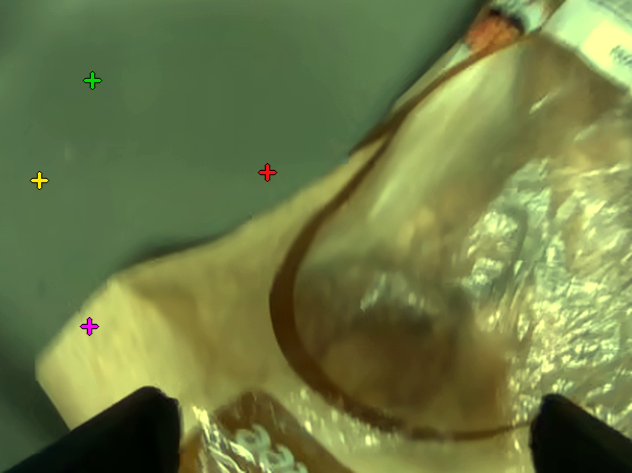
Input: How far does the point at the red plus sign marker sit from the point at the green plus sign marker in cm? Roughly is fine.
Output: 5 centimeters
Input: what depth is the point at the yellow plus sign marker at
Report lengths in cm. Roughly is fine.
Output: 14 centimeters
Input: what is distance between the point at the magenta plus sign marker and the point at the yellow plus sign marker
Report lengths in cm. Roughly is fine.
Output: 5 centimeters
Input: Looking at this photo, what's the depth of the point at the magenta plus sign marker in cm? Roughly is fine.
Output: 13 centimeters
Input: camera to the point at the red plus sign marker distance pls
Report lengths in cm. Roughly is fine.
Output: 15 centimeters
